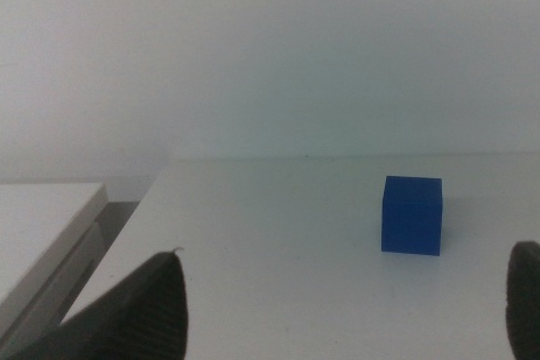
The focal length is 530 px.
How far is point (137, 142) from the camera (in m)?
0.642
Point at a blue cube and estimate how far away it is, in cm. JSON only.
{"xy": [413, 195], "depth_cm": 45.6}
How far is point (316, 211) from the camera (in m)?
0.533
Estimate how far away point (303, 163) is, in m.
0.636
